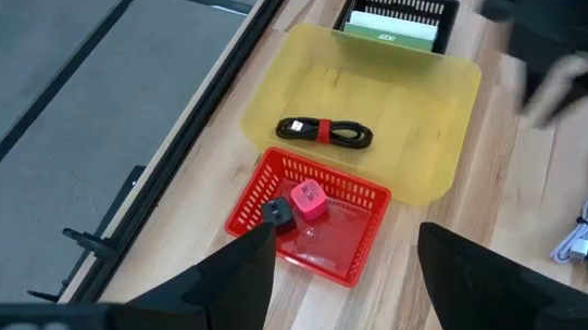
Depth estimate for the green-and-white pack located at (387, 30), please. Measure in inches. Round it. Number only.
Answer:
18
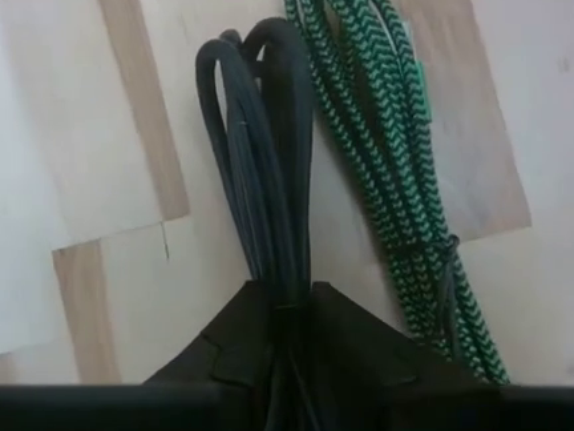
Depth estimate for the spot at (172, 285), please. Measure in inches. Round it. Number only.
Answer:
5
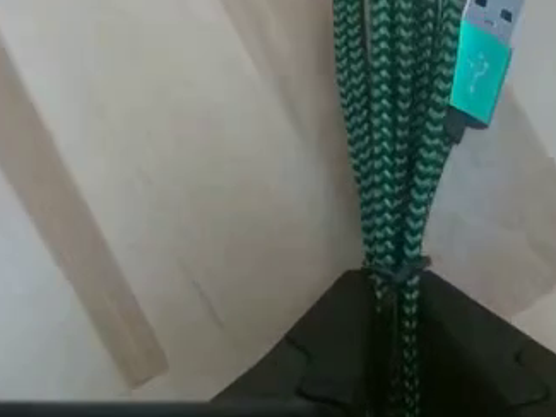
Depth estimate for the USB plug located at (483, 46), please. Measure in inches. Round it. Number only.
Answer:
4
